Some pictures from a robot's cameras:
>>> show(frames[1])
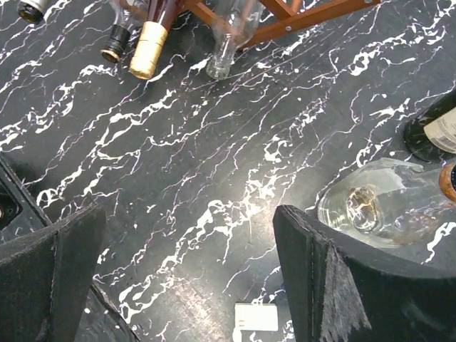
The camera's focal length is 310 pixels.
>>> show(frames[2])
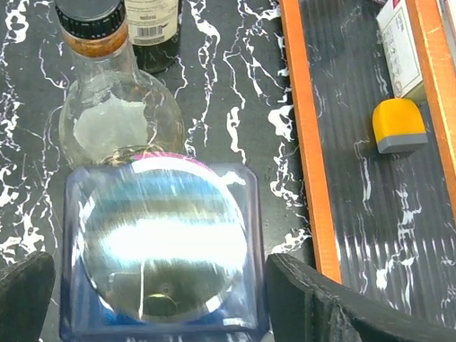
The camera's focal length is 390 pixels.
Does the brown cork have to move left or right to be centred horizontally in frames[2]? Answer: Right.
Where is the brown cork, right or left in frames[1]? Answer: Right.
